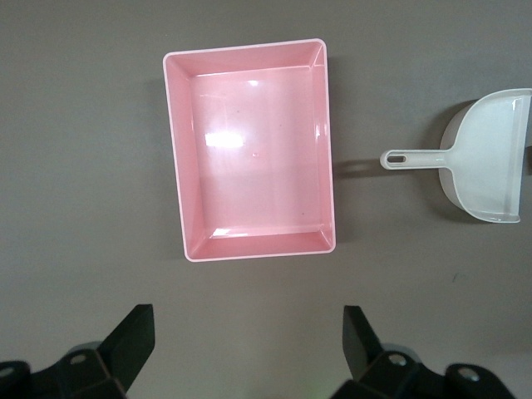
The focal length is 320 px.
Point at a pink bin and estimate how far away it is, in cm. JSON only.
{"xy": [248, 105], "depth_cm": 58.0}
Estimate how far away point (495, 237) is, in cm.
60.4
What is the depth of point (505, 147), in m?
0.577
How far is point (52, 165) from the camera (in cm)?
60.1
